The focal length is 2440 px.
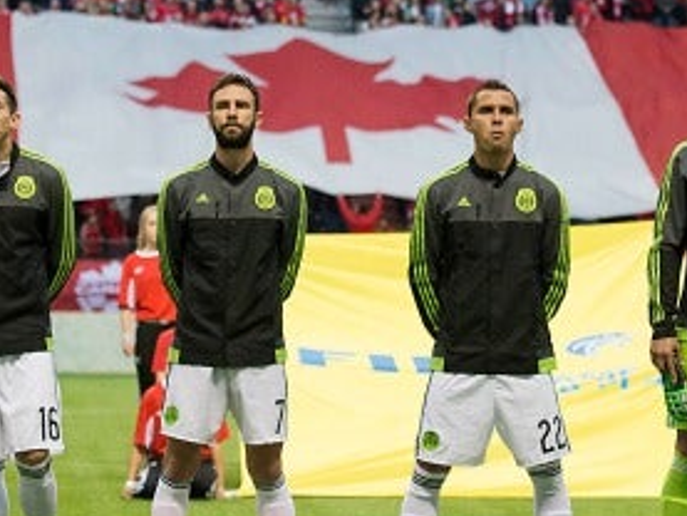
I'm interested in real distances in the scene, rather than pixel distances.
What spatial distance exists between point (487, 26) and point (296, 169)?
670 centimetres

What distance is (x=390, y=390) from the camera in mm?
18841

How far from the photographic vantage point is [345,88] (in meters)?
40.7

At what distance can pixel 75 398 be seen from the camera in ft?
96.6

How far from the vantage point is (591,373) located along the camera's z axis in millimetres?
19071

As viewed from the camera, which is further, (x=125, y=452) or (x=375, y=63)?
(x=375, y=63)

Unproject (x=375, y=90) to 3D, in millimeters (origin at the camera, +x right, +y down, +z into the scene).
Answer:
(530, -2778, 40745)

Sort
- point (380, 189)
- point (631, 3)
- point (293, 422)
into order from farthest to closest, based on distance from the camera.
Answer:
point (631, 3) → point (380, 189) → point (293, 422)

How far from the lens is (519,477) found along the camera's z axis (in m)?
18.3

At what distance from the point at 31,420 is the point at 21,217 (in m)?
0.97

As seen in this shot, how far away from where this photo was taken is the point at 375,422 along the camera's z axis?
61.2 feet

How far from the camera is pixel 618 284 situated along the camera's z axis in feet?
64.7

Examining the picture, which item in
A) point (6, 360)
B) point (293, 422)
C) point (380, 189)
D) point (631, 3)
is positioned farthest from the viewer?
point (631, 3)

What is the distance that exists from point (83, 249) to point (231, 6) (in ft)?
34.7

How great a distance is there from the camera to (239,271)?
37.9 ft

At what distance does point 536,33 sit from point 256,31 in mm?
4950

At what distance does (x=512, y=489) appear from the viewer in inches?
713

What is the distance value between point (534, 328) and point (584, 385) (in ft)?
24.3

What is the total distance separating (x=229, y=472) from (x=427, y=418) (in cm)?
793

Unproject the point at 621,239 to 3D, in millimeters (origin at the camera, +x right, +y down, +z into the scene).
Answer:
(2238, -150, 19997)

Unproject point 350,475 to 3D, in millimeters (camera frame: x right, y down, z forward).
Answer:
(55, 1622, 18312)

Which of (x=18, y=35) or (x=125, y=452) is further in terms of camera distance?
(x=18, y=35)
